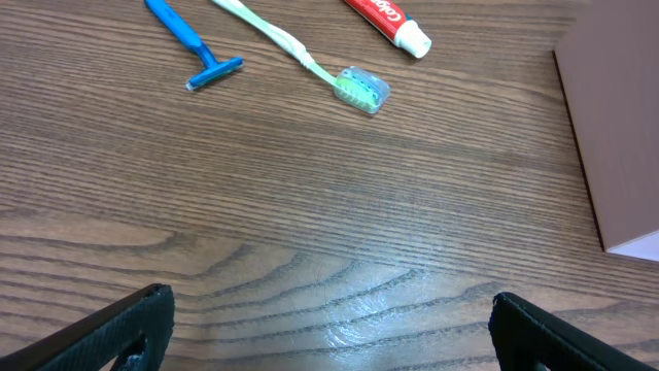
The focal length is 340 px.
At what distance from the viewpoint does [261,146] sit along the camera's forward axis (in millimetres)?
216

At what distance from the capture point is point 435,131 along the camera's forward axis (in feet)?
0.77

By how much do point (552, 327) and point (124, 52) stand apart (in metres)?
0.29

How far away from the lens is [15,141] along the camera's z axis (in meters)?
0.20

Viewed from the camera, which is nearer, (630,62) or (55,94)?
(630,62)

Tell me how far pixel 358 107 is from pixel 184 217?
0.438 ft

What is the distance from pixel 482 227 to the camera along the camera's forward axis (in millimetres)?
202

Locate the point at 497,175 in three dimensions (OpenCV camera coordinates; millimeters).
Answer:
(111, -7, 221)

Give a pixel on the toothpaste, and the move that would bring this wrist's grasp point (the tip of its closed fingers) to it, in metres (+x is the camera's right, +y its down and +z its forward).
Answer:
(389,19), offset (0.047, -0.165, 0.166)

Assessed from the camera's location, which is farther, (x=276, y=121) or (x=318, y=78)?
(x=318, y=78)

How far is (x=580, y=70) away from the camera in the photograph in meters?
0.24

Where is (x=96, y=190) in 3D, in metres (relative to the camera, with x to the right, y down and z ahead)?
(-0.136, 0.002, 0.192)

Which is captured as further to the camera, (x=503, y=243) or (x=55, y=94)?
(x=55, y=94)

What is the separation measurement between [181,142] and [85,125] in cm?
6.3

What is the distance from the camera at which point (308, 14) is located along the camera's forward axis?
283 millimetres

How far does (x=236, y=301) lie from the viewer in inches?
6.73

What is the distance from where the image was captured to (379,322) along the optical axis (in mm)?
172

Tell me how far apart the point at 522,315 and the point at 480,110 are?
20.0cm
